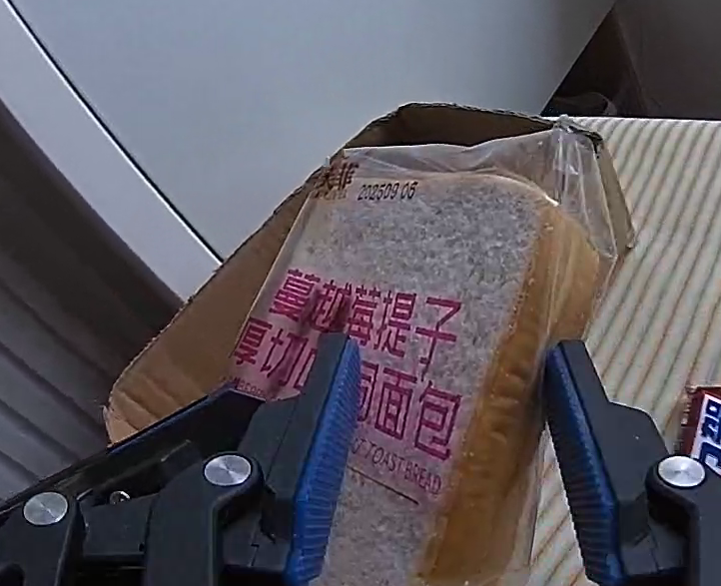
<question>Is the surface at (32, 479) out past 29 cm from the camera?</question>
<answer>yes</answer>
<question>Which is further into the scene, the surface at (512, 186) or the surface at (636, 77)?</question>
<answer>the surface at (636, 77)</answer>
<question>In three-dimensional space, how far apart are the surface at (587, 424) and the surface at (142, 115)? Roughly is fine.</question>
<answer>34 cm</answer>
<question>Is it the surface at (142, 115) or the surface at (587, 424) that's farther from the camera?</question>
<answer>the surface at (142, 115)</answer>
<question>I'd like the distance from the camera to the surface at (67, 116). Roughly is fine.</question>
<answer>32 cm</answer>
<question>In the actual world, the surface at (512, 186) is how far from the surface at (425, 522)? Roughly is fine.</question>
<answer>6 cm</answer>
<question>The surface at (425, 522) is how far from the camera? Roughly is fine.</question>
<answer>10 cm</answer>
